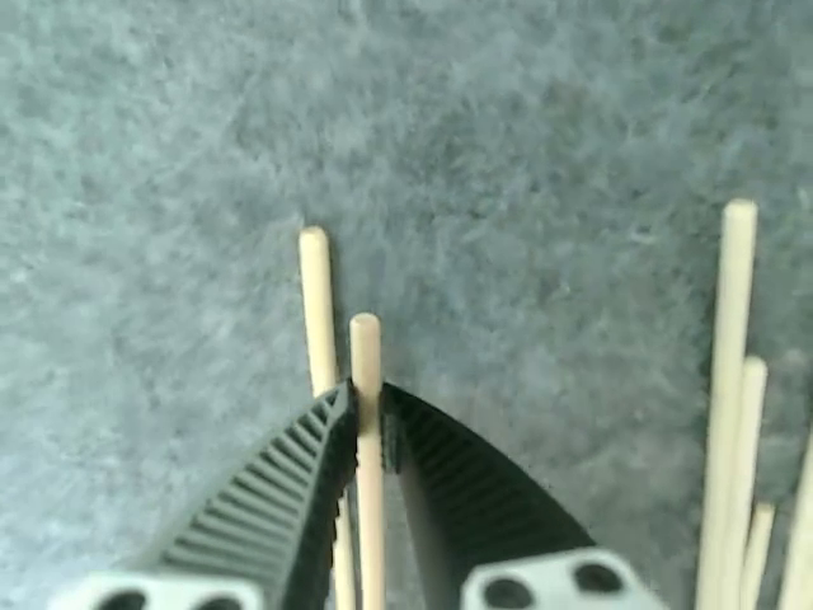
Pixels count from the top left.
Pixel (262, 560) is 6 cm above the tabletop.
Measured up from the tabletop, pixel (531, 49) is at 0 cm.
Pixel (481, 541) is 5 cm above the tabletop.
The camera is 11 cm above the tabletop.
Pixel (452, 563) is 6 cm above the tabletop.
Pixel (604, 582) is 6 cm above the tabletop.
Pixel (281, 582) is 6 cm above the tabletop.
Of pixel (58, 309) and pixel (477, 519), pixel (58, 309) is lower.
